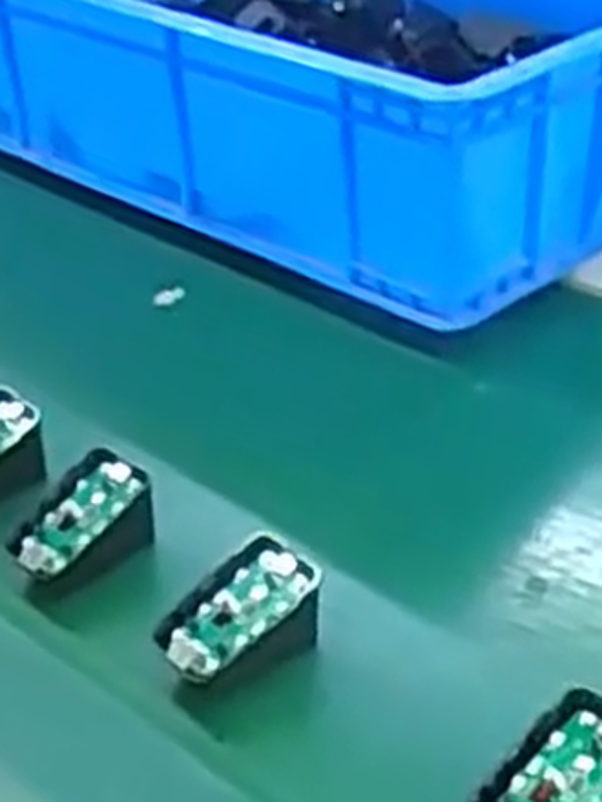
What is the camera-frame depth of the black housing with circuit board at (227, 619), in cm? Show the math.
Opposite edges: (180, 678), (314, 564)
True size across the line of sight ≈ 7.5 cm
Apparent size = √((314 − 180)² + (678 − 564)²) = 176 px
Focal length ≈ 1450 px
Distance = focal length × true size ÷ apparent size = 1450 × 7.5 ÷ 176 = 61.8 cm
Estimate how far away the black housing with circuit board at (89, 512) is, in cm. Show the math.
Opposite edges: (31, 580), (148, 475)
True size across the line of sight ≈ 7.3 cm
Apparent size = √((148 − 31)² + (580 − 475)²) = 157 px
Distance = focal length × true size ÷ apparent size = 1450 × 7.3 ÷ 157 = 67.4 cm
